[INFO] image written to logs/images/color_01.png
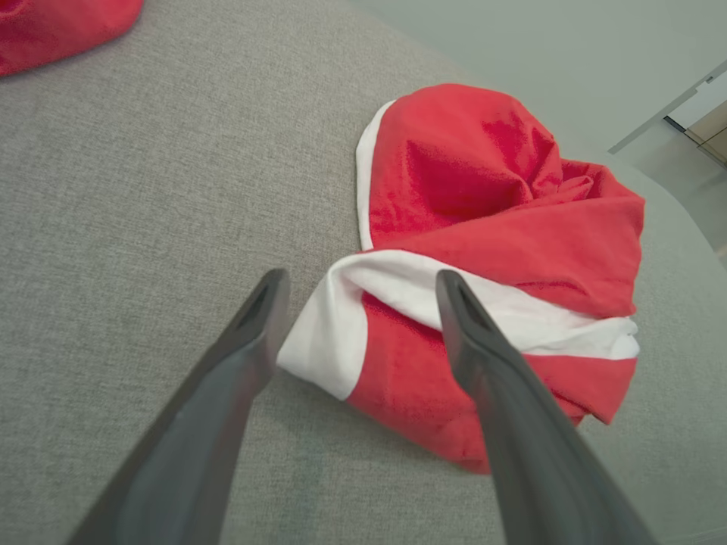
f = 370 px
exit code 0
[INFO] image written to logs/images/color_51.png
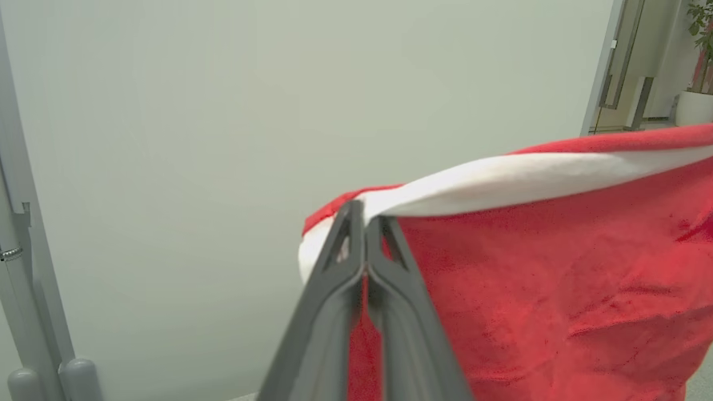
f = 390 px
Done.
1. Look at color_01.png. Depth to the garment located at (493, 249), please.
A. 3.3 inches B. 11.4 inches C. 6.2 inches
C
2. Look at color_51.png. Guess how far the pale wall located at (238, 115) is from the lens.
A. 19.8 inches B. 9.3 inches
A
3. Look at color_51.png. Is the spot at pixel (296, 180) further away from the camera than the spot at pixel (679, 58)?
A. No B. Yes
A
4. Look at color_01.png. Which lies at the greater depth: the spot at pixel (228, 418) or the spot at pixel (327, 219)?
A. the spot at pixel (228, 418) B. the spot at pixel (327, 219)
B
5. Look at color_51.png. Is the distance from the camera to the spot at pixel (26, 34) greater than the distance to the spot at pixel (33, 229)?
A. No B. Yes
A
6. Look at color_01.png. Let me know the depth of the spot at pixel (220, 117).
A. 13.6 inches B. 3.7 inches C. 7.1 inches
C
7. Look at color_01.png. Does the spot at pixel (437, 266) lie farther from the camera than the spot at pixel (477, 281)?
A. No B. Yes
A
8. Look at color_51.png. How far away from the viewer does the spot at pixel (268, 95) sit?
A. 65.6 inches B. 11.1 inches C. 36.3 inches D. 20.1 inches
D
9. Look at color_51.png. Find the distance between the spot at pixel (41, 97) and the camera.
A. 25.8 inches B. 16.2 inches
B
